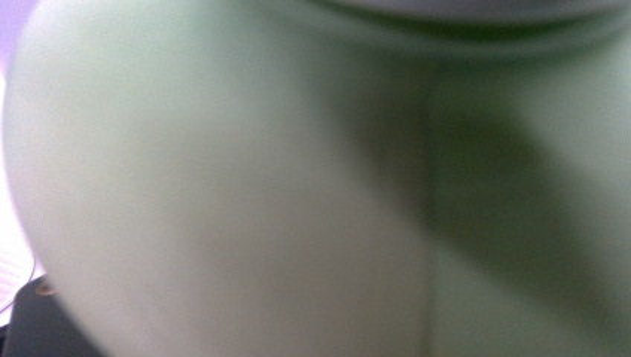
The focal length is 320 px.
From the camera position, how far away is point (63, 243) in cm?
21.0

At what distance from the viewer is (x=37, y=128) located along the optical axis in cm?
25.9

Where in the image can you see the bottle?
(223, 185)

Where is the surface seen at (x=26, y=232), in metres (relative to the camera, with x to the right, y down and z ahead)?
(-0.192, 0.036, 0.213)

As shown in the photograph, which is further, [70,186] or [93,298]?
[70,186]

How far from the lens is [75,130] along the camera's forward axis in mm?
258

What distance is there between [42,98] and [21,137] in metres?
0.042

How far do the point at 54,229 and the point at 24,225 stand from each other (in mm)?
21

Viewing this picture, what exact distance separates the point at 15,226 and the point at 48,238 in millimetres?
26

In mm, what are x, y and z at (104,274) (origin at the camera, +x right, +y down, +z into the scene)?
(-131, 60, 200)

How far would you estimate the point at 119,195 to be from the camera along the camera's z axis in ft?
0.751

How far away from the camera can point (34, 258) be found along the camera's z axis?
204 mm

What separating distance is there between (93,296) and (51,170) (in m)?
0.109

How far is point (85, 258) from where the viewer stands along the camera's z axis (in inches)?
8.08

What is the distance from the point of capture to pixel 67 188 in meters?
0.231

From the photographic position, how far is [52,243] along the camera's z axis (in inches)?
8.26
